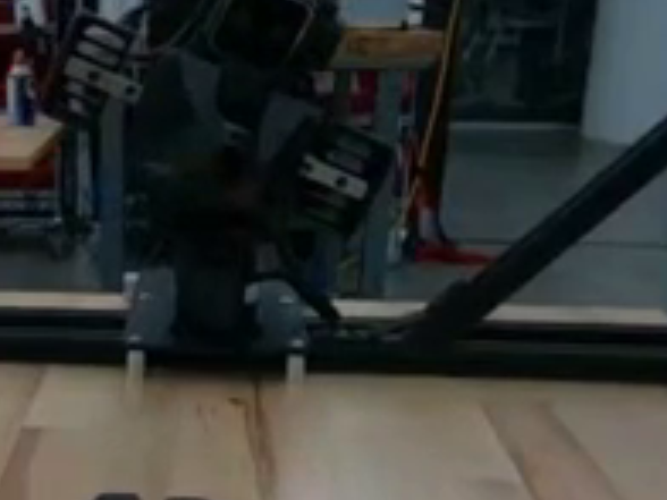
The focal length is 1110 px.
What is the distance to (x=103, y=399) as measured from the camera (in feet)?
2.26

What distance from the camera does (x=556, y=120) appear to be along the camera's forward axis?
533.8cm

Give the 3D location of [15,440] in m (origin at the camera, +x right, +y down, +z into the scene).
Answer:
(-0.184, 0.110, 0.618)

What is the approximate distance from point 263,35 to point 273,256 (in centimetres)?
21.9

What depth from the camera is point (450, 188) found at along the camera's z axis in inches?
191.65

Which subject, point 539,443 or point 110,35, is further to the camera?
point 539,443

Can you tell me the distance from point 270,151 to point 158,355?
8.87 inches

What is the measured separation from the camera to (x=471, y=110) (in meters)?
5.30

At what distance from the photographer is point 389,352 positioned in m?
0.78

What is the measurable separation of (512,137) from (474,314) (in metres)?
4.72

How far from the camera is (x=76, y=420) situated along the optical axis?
65.4cm

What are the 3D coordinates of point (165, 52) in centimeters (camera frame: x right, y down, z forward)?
(-8.9, -10.3, 58.7)

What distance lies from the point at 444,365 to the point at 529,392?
0.06 meters

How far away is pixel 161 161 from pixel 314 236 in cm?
9.9

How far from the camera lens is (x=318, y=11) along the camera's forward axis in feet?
1.97

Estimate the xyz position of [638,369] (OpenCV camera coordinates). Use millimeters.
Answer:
(195, 82, 792)

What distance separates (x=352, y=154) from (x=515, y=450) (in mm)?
195

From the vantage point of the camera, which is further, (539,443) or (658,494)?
(539,443)

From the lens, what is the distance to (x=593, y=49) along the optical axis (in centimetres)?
527.3

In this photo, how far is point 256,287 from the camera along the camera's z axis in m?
0.79
